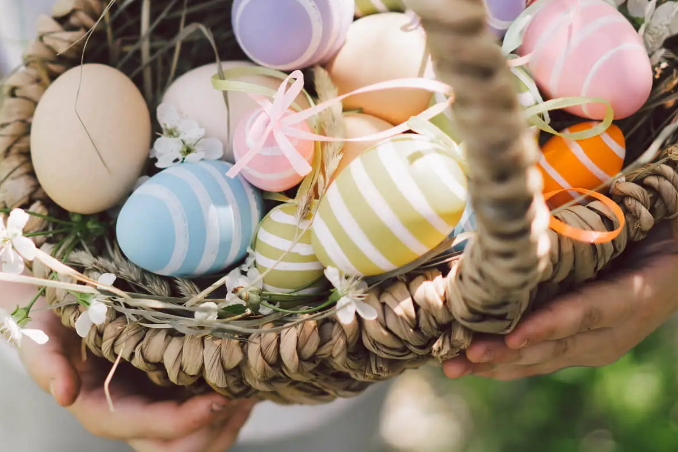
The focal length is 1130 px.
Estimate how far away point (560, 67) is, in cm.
43.5
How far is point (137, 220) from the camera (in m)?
0.418
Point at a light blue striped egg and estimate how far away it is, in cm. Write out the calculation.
Position in the image: (189, 220)
Edge pixels: (117, 239), (261, 201)
Apparent size = √((261 − 117)² + (239 − 201)²) = 149 px
Actual size ≈ 5.6 cm
Distance = focal length × actual size / apparent size = 1130 × 5.6 / 149 = 42.5 cm
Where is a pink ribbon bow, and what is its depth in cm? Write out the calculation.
Position in the image: (288, 118)
Edge pixels: (246, 136), (451, 88)
Apparent size = √((451 − 246)² + (136 − 88)²) = 211 px
Actual size ≈ 7.8 cm
Distance = focal length × actual size / apparent size = 1130 × 7.8 / 211 = 41.8 cm
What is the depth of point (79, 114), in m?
0.430
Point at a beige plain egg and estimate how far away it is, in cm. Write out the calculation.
Position in the image: (90, 138)
Edge pixels: (79, 213), (101, 65)
Apparent size = √((101 − 79)² + (213 − 65)²) = 150 px
Actual size ≈ 5.8 cm
Distance = focal length × actual size / apparent size = 1130 × 5.8 / 150 = 43.7 cm
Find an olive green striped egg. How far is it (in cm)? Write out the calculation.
Position in the image: (390, 206)
Edge pixels: (318, 259), (457, 156)
Apparent size = √((457 − 318)² + (259 − 156)²) = 173 px
Actual size ≈ 6.1 cm
Distance = focal length × actual size / apparent size = 1130 × 6.1 / 173 = 39.8 cm
